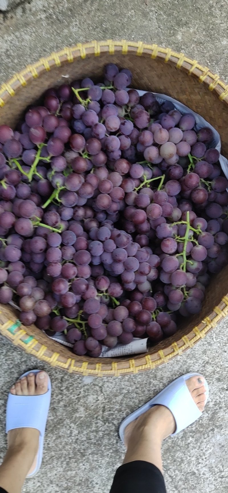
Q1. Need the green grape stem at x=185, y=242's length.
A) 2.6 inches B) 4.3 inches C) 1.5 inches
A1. B

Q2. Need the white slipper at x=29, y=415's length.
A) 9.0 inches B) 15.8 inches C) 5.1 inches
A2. A

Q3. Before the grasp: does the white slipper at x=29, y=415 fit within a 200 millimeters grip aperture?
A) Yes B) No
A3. A

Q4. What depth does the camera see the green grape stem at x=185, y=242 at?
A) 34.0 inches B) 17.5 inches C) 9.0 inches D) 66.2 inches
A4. A

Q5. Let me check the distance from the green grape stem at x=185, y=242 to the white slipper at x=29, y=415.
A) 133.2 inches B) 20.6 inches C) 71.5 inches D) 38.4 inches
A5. B

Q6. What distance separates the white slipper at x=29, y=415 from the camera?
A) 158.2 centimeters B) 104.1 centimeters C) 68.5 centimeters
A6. B

